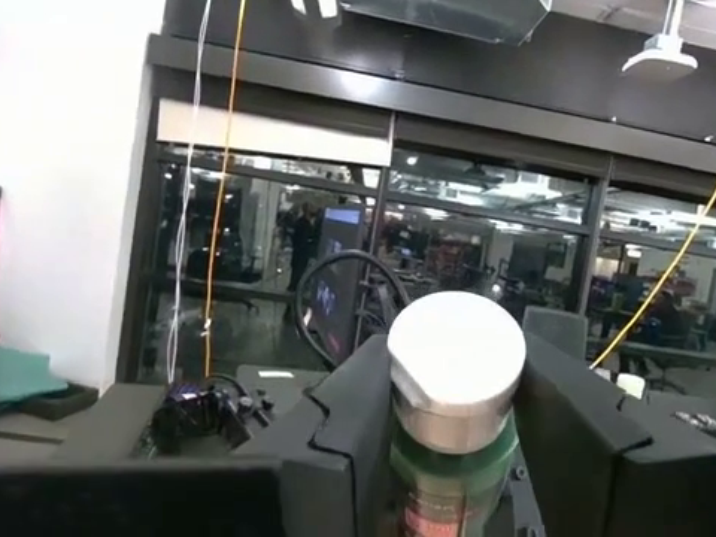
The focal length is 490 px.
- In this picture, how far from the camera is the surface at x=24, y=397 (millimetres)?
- Around 3236 millimetres
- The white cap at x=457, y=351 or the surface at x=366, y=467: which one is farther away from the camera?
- The white cap at x=457, y=351
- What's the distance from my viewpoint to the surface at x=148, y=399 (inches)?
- Around 57 inches
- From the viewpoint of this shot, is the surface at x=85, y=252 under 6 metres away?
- Yes
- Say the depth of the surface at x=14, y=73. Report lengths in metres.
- Around 3.16 metres
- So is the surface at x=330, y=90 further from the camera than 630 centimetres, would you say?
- No
